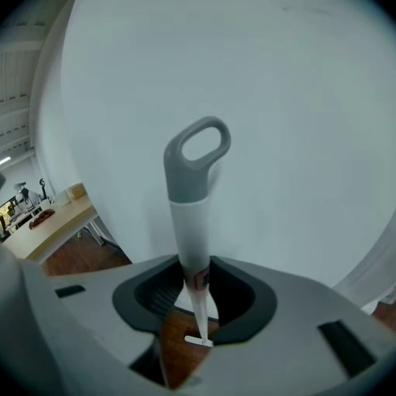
Input: Tell me how far into the scene the grey loop handle at pixel (x=199, y=151) sits, measured from the camera. Measure in centimetres.
Output: 8.6 cm.
Input: Tell me which of the spot at pixel (x=264, y=158) and the spot at pixel (x=131, y=193) sits nearer to the lens.
Output: The spot at pixel (x=264, y=158).
Input: Given the spot at pixel (x=193, y=280) and the spot at pixel (x=108, y=144), return the one farther from the camera.
Output: The spot at pixel (x=108, y=144).
Input: Measure how far the grey loop handle at pixel (x=199, y=151) and the spot at pixel (x=193, y=280) are from each other. Measure in centimetres.
Output: 10.9 cm.
